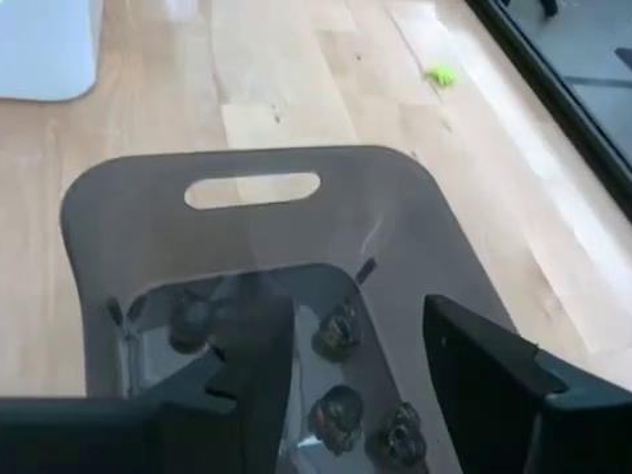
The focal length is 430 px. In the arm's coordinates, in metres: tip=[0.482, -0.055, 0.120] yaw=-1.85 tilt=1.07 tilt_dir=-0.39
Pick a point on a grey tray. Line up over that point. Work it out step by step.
Grey tray: at (258, 231)
Where the gripper would land: (292, 428)
Offset right in the picture ≈ -0.025 m
Offset up in the picture ≈ 0.073 m
Picture right, in the arm's axes = (cos(yaw), sin(yaw)) = (cos(-1.85), sin(-1.85)) = (-0.276, -0.961)
Picture up, in the arm's axes = (-sin(yaw), cos(yaw)) = (0.961, -0.276)
Move = offset right × picture right + offset up × picture up = -0.025 × (-0.276, -0.961) + 0.073 × (0.961, -0.276) = (0.077, 0.004) m
Target = tip + move = (0.482, -0.055) + (0.077, 0.004) = (0.559, -0.051) m
Distance to move = √(0.077² + 0.004²) = 0.077 m
Already lined up (within 0.02 m)? 0.077 ≥ 0.02, so no
